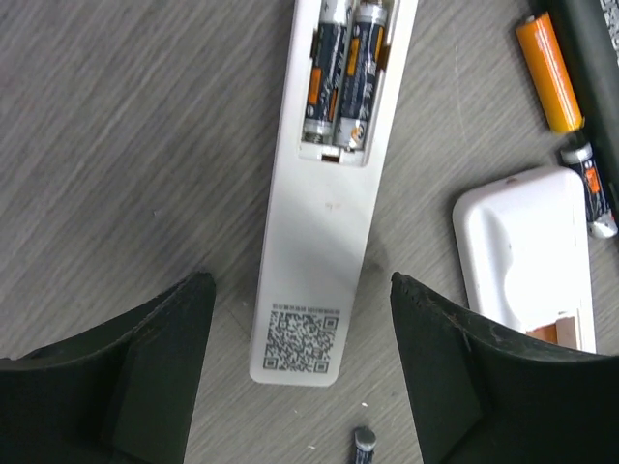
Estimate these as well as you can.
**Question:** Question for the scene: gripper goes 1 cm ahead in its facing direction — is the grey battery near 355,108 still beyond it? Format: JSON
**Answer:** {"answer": true}

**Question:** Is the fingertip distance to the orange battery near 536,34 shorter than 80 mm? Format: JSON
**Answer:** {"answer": false}

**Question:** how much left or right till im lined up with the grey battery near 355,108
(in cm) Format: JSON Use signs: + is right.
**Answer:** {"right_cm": 1.8}

